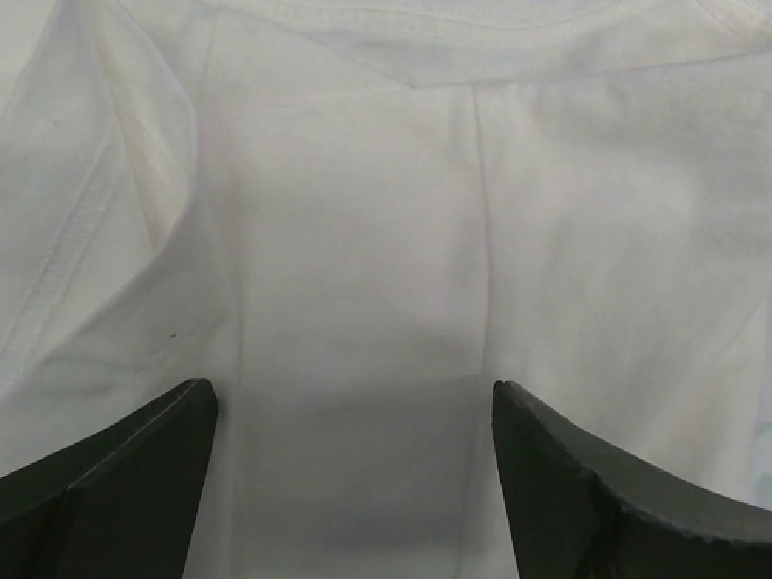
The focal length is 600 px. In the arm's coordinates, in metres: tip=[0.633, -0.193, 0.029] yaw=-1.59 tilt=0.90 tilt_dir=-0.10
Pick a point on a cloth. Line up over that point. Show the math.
Cloth: at (352, 178)
Where the gripper would land: (351, 390)
Gap right in the image ≈ 0.000 m
Gap up in the image ≈ 0.054 m
Image right, in the arm's axes = (cos(yaw), sin(yaw)) = (cos(-1.59), sin(-1.59)) = (-0.019, -1.000)
Image up, in the arm's axes = (-sin(yaw), cos(yaw)) = (1.000, -0.019)
Move = gap right × image right + gap up × image up = 0.000 × (-0.019, -1.000) + 0.054 × (1.000, -0.019) = (0.054, -0.001) m
Target = tip + move = (0.633, -0.193) + (0.054, -0.001) = (0.687, -0.194) m
Distance to move = √(0.054² + (-0.001)²) = 0.054 m
Lined up already (within 0.02 m)? 0.054 ≥ 0.02, so no
